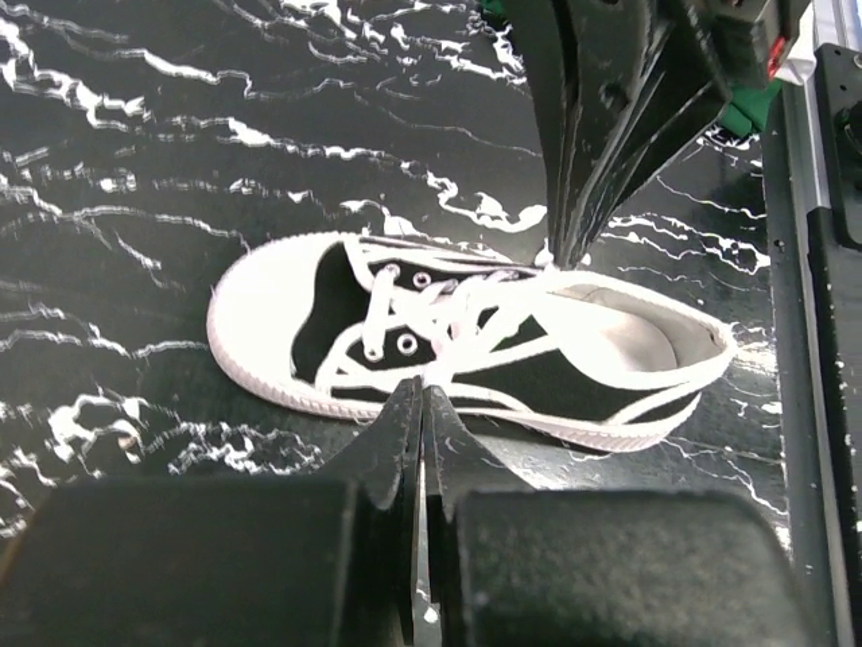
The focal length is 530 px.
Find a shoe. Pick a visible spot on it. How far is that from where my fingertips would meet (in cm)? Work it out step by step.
Where the fingertips would meet: at (426, 396), depth ≈ 14.9 cm
Shoe: at (321, 320), depth ≈ 24.8 cm
Forward = object depth - fingertip depth = 24.8 - 14.9 = 9.9 cm
Right of the fingertips ≈ -5.1 cm
Down from the fingertips ≈ -2.3 cm
Total distance = sqrt(forward^2 + right^2 + down^2) = sqrt(9.9^2 + (-5.1)^2 + (-2.3)^2) = 11.4 cm
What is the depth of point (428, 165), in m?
0.34
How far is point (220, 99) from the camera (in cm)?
32.8
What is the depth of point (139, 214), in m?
0.29
